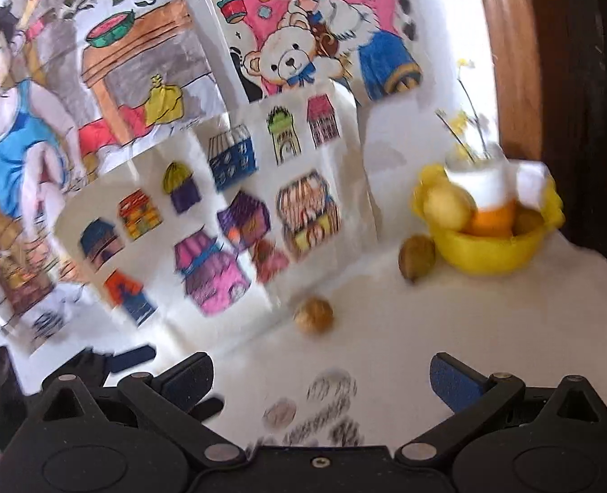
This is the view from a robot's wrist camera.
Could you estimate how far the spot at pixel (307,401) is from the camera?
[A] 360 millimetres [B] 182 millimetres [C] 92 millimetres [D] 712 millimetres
[A] 360 millimetres
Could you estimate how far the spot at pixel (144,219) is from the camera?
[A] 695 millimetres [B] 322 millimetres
[B] 322 millimetres
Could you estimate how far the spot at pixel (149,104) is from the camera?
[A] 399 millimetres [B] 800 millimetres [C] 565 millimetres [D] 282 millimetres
[D] 282 millimetres
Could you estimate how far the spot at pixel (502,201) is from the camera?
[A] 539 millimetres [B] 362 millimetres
[B] 362 millimetres
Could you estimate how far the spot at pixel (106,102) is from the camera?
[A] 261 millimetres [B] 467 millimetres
[A] 261 millimetres
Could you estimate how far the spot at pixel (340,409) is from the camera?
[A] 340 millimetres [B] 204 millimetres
[A] 340 millimetres
